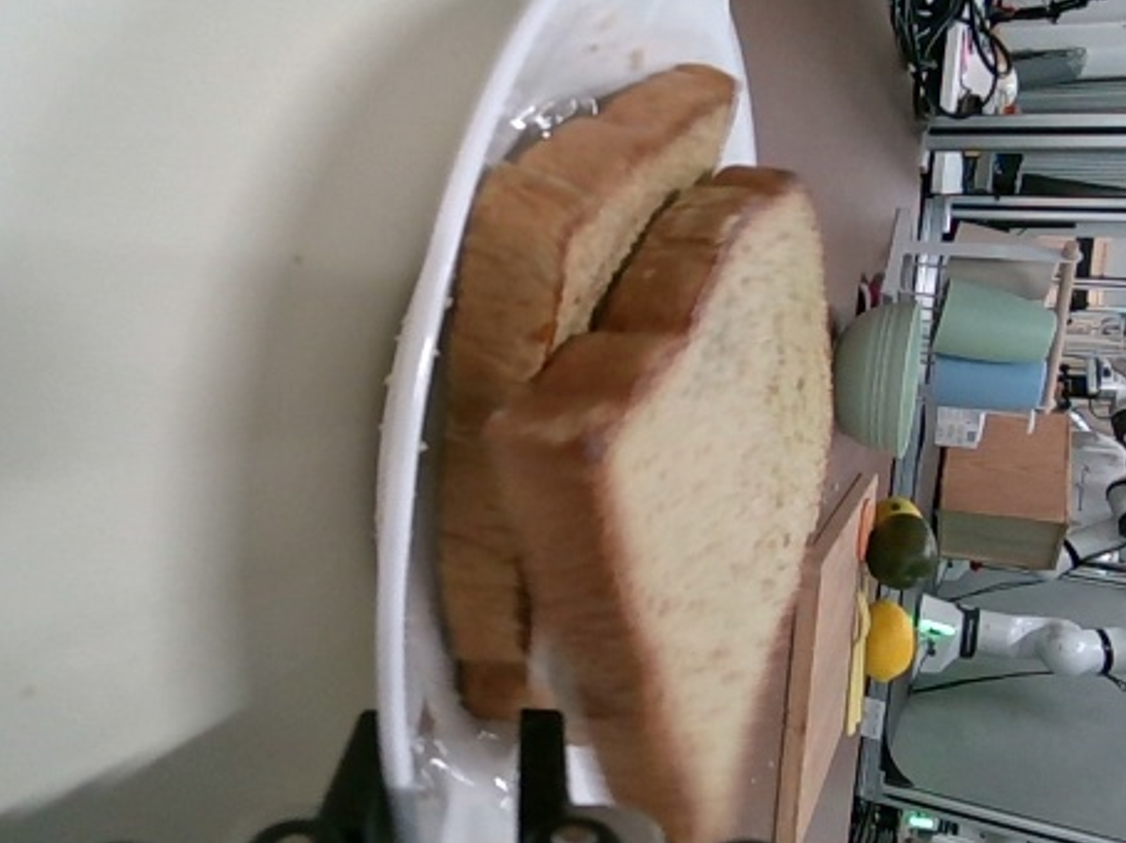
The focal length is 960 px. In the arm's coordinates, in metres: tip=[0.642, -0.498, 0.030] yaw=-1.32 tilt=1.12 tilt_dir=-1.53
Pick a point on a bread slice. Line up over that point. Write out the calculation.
Bread slice: pixel (658, 459)
Going straight down, the gripper lands at: (295, 714)
Offset right in the image ~ 0.023 m
Offset up in the image ~ 0.052 m
Image right, in the arm's axes = (cos(yaw), sin(yaw)) = (cos(-1.32), sin(-1.32)) = (0.248, -0.969)
Image up, in the arm's axes = (-sin(yaw), cos(yaw)) = (0.969, 0.248)
Move = offset right * image right + offset up * image up = 0.023 * (0.248, -0.969) + 0.052 * (0.969, 0.248) = (0.056, -0.009) m
Goal = tip + move = (0.642, -0.498) + (0.056, -0.009) = (0.698, -0.507) m
Length of the move = sqrt(0.056**2 + (-0.009)**2) = 0.057 m
Lined up before the move (within 0.02 m)? 0.057 >= 0.02, so no
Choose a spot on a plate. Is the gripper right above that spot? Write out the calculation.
Plate: pixel (638, 6)
Going straight down, the gripper lands at: (295, 714)
Offset right in the image ~ 0.085 m
Offset up in the image ~ 0.130 m
Image right, in the arm's axes = (cos(yaw), sin(yaw)) = (cos(-1.32), sin(-1.32)) = (0.248, -0.969)
Image up, in the arm's axes = (-sin(yaw), cos(yaw)) = (0.969, 0.248)
Move = offset right * image right + offset up * image up = 0.085 * (0.248, -0.969) + 0.130 * (0.969, 0.248) = (0.147, -0.050) m
Goal = tip + move = (0.642, -0.498) + (0.147, -0.050) = (0.789, -0.548) m
Length of the move = sqrt(0.147**2 + (-0.050)**2) = 0.155 m
Lined up (within 0.02 m)? 0.155 >= 0.02, so no
